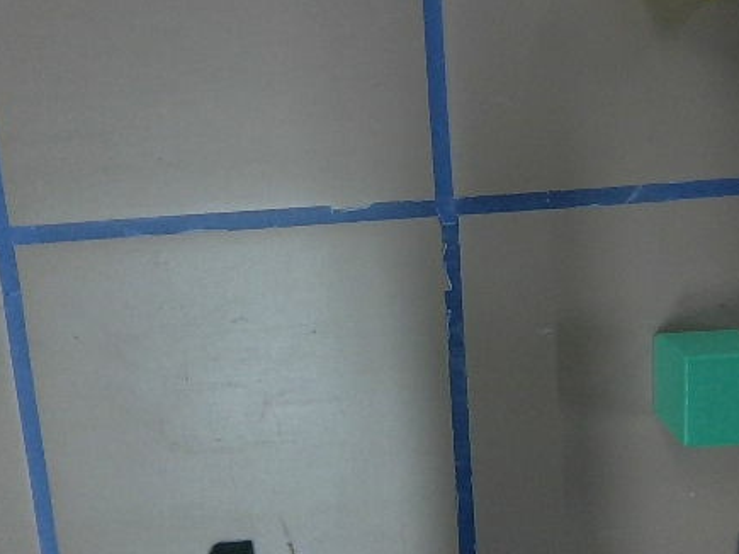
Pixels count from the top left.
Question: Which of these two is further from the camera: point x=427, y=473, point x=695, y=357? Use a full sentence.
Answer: Of point x=427, y=473 and point x=695, y=357, the one sitting further away is point x=427, y=473.

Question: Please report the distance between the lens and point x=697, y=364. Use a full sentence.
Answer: The scene depth at point x=697, y=364 is 39.1 centimeters.

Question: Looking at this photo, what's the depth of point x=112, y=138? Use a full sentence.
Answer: The z-distance from the camera to point x=112, y=138 is 42.6 centimeters.

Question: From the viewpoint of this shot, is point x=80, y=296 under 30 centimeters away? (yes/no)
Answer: No

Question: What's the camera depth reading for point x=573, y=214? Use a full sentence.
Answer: The z-distance from the camera to point x=573, y=214 is 42.4 centimeters.

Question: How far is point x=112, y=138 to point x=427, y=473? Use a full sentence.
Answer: In the real scene, point x=112, y=138 and point x=427, y=473 are separated by 25.3 centimeters, point to point.

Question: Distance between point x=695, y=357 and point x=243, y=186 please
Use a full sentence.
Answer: The Euclidean distance from point x=695, y=357 to point x=243, y=186 measures 25.4 centimeters.

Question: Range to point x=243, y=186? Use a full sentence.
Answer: Point x=243, y=186 has a depth from the camera of 42.8 centimeters.

